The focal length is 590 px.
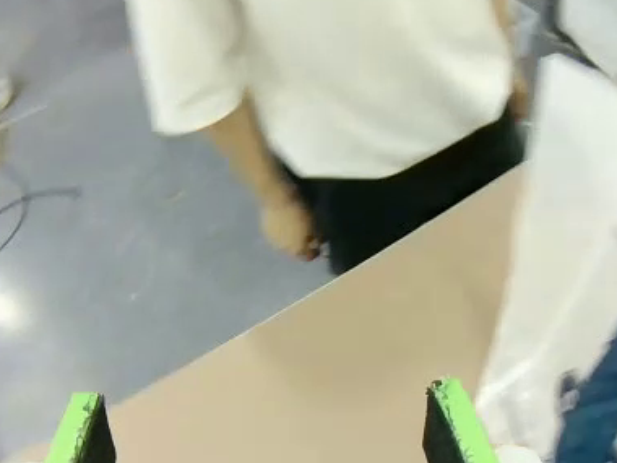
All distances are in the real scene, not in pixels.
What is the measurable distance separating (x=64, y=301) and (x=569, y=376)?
161.8 cm

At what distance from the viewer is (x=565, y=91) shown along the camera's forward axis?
1.015 feet

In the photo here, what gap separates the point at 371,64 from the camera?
1.793 feet

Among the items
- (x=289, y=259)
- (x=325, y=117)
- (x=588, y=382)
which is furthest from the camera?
(x=289, y=259)

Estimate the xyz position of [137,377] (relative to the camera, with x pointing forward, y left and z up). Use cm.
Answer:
(151.0, 45.8, -39.7)

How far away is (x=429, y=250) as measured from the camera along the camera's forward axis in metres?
0.561

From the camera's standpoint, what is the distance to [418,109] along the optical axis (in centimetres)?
60.2

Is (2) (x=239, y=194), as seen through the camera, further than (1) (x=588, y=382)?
Yes

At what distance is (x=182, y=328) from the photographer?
5.148 ft

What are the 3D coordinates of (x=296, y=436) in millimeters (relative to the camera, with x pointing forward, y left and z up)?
(481, 9, -174)

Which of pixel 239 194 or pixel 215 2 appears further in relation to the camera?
pixel 239 194

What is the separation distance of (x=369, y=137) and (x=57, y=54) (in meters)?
2.316

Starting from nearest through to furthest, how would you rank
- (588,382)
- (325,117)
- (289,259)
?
(588,382)
(325,117)
(289,259)

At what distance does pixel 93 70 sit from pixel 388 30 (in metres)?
2.105

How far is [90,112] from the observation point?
215.3cm

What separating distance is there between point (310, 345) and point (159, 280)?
1222mm

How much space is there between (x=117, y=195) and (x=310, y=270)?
2.396 ft

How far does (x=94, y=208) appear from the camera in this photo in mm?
1867

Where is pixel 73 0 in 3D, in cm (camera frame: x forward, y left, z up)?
(272.2, 120.2, 119.7)

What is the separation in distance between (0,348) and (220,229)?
2.583 ft

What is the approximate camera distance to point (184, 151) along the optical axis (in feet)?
6.339

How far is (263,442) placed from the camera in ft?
1.579
